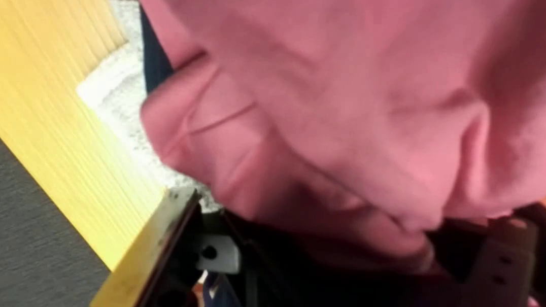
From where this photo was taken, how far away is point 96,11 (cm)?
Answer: 20.4 cm
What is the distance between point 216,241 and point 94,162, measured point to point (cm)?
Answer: 17.5 cm
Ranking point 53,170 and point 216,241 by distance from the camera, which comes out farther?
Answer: Point 53,170
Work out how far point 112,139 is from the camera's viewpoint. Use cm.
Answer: 24.3 cm
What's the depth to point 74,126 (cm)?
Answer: 23.7 cm
